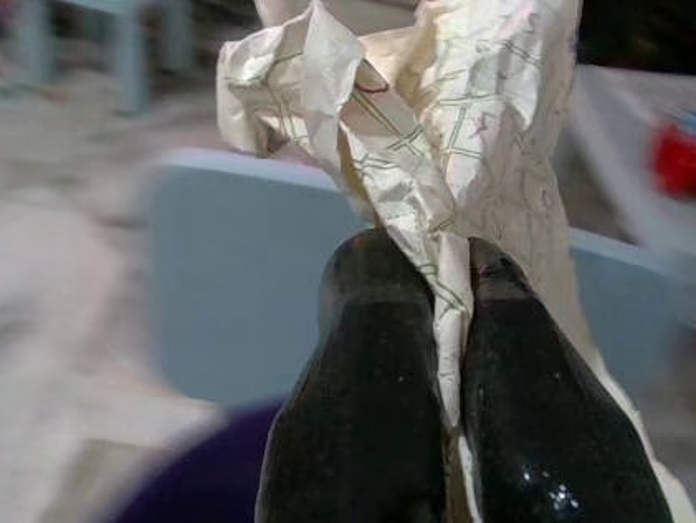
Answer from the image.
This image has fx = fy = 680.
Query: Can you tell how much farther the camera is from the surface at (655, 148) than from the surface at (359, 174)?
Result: Roughly 79.3 cm farther from the camera.
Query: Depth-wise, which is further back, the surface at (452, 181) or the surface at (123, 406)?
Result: The surface at (123, 406) sits farther back.
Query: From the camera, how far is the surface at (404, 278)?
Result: Looks like 7.1 cm.
